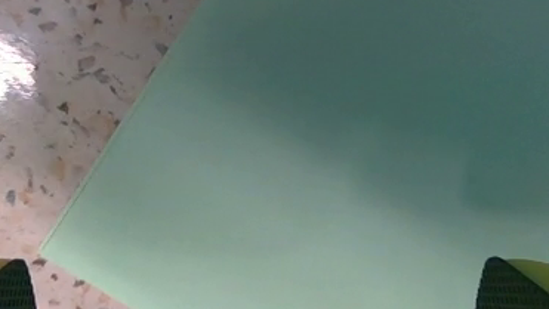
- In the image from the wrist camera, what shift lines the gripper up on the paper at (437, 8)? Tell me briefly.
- The move is 1.2 inches right and 1.5 inches up.
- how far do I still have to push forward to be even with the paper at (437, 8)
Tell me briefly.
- Looks like 1.0 inches.
